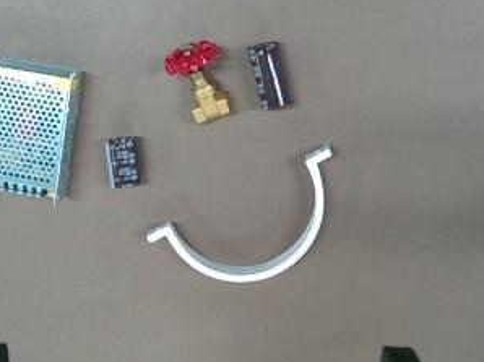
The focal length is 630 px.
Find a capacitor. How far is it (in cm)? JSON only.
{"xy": [270, 72], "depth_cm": 58.5}
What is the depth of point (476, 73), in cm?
60.2
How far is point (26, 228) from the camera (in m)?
0.648
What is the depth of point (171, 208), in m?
0.638
